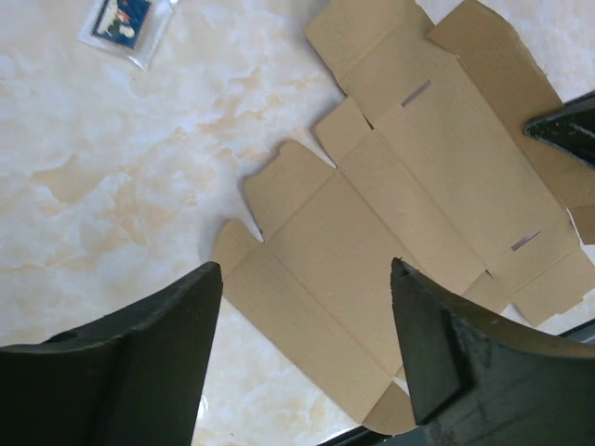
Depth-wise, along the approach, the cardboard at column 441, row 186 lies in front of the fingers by 0.163 metres.
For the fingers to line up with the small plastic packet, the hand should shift 0.124 metres to the left.
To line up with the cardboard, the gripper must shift right.
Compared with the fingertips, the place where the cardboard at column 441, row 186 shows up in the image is higher.
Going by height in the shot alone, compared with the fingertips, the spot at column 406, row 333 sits lower.
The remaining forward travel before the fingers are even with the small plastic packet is 0.180 metres.
